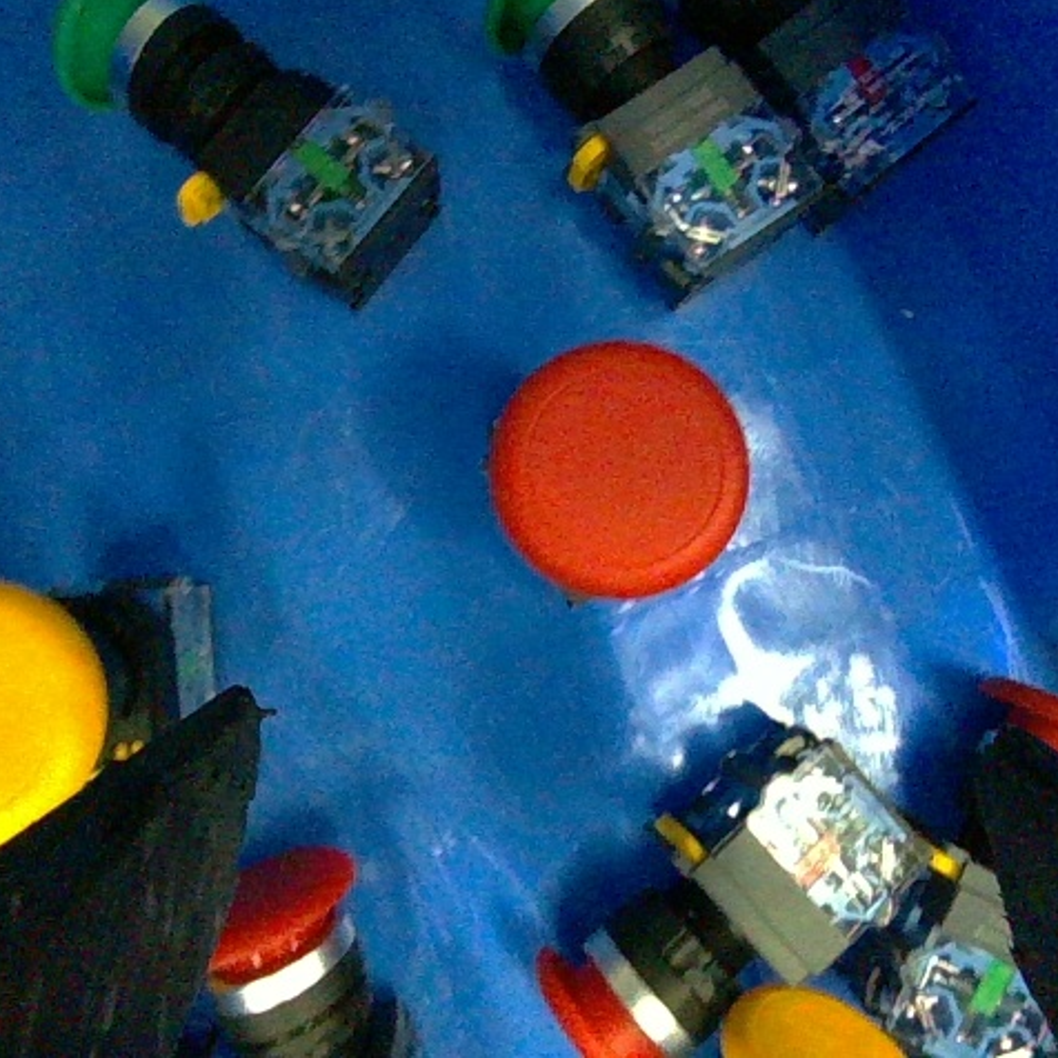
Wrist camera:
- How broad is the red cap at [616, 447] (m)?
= 0.036
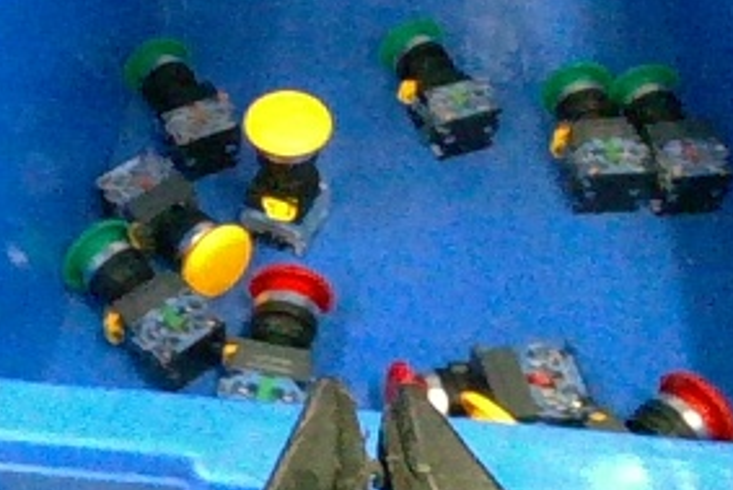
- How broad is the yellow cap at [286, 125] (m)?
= 0.043
